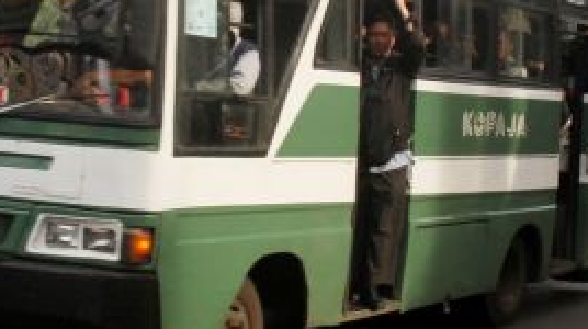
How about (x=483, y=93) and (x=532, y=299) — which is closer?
(x=483, y=93)

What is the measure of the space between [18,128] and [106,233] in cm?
64

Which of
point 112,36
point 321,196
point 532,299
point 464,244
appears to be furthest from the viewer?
point 532,299

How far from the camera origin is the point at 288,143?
634 centimetres

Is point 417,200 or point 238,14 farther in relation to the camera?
point 417,200

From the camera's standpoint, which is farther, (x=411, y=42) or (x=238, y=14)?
(x=411, y=42)

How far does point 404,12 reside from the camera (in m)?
7.32

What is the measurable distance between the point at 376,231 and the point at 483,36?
196 centimetres

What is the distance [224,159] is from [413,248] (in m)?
2.09

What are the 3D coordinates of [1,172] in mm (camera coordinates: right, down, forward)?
(-1298, 34, 5644)

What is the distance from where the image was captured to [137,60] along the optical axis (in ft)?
17.9

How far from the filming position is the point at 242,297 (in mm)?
6328

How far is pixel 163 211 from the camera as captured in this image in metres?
5.43

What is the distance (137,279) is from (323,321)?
5.56ft

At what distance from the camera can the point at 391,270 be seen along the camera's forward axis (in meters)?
7.36

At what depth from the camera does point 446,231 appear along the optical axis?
808 centimetres

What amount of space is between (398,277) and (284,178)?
56.8 inches

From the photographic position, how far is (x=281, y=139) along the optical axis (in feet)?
20.6

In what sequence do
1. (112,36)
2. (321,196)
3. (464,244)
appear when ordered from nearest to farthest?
(112,36) → (321,196) → (464,244)

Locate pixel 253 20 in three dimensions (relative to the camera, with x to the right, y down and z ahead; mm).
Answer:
(-192, -675, 6070)

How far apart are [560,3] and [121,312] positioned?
5.58m

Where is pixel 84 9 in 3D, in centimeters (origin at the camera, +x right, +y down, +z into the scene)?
(-91, -67, 555)

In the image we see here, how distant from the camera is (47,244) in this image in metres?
5.53
